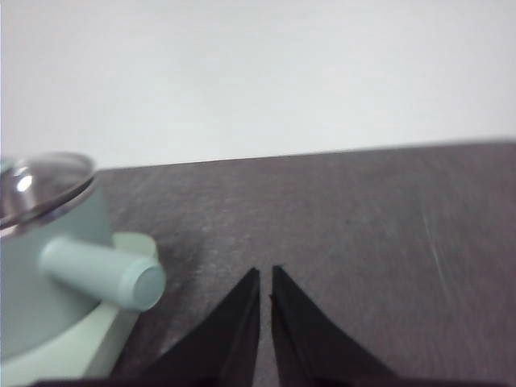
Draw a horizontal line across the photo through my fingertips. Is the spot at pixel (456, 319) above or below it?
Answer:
below
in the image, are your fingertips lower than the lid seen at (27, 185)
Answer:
yes
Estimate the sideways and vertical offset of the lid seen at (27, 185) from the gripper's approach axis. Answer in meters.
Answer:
0.205 left, 0.037 down
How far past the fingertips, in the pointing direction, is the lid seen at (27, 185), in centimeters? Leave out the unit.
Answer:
19.2
